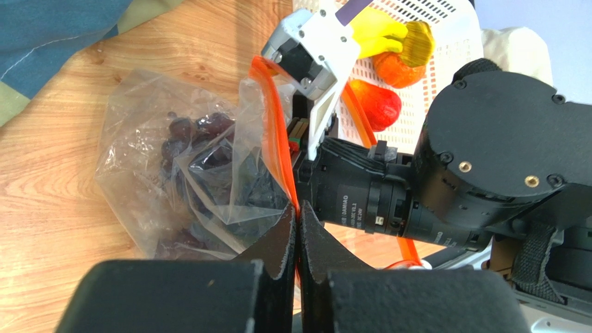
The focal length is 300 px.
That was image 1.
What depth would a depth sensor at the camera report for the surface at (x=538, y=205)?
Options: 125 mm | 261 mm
125 mm

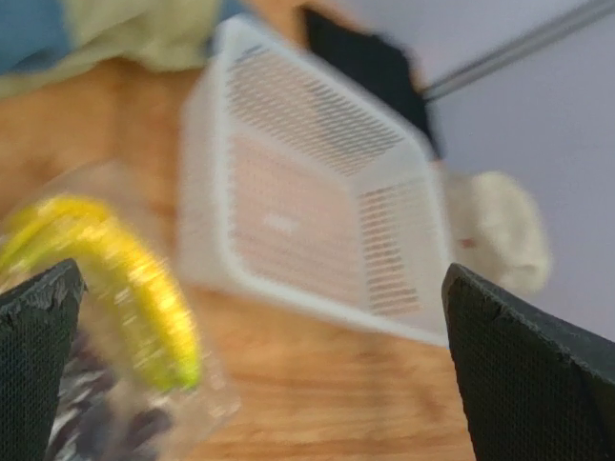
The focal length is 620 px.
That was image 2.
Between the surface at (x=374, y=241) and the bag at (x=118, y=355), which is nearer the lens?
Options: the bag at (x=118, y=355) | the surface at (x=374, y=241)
the bag at (x=118, y=355)

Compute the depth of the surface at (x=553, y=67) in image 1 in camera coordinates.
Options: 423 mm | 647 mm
647 mm

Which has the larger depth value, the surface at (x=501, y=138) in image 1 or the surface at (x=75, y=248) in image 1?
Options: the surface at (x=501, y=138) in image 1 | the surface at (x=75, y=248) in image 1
the surface at (x=75, y=248) in image 1

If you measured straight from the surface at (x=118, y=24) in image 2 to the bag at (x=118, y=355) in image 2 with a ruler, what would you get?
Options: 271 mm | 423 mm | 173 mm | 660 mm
271 mm

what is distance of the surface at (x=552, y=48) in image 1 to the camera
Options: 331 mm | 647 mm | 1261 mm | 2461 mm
647 mm

